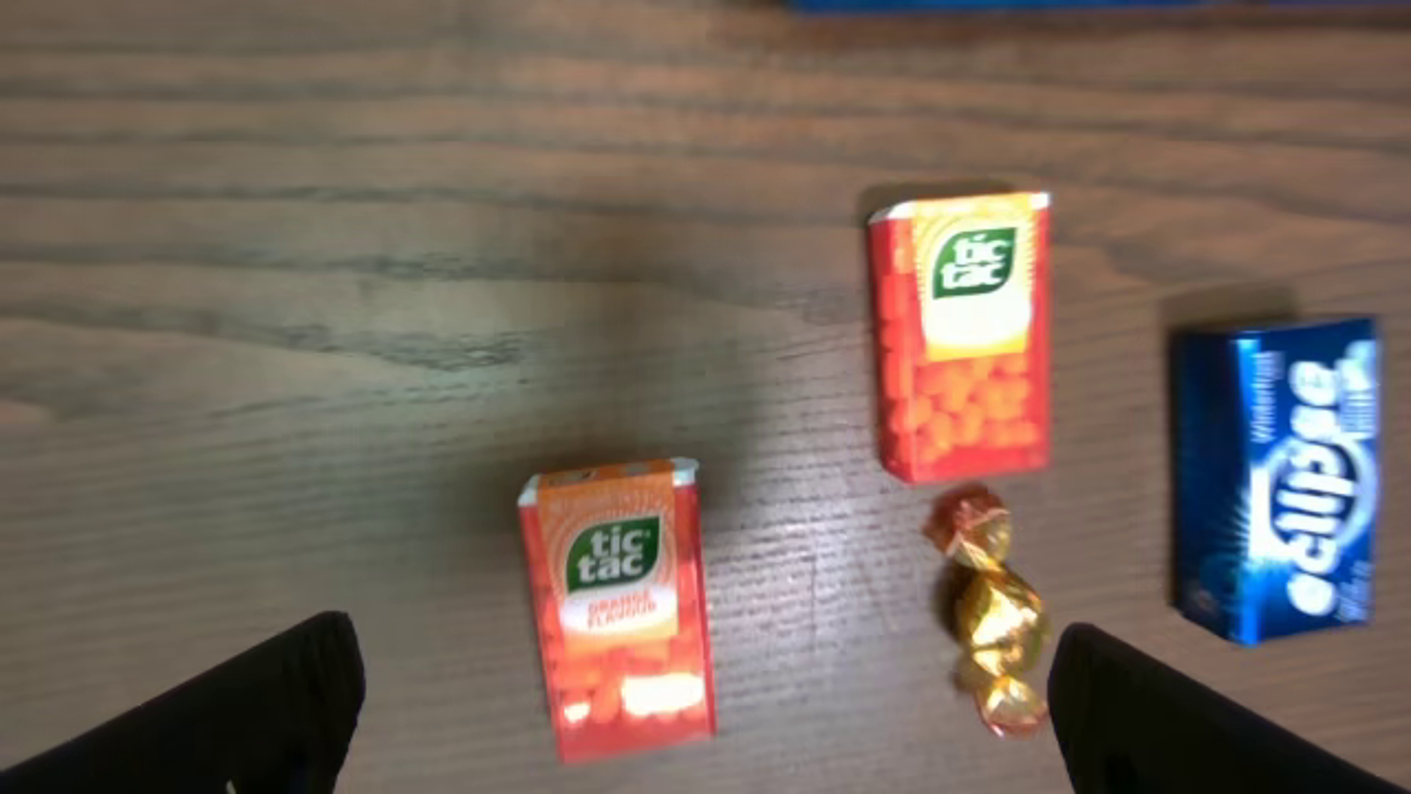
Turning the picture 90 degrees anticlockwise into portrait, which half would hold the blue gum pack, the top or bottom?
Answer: Top
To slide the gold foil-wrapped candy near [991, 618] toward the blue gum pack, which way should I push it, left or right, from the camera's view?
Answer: Right
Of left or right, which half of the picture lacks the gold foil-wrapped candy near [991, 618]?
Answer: Left
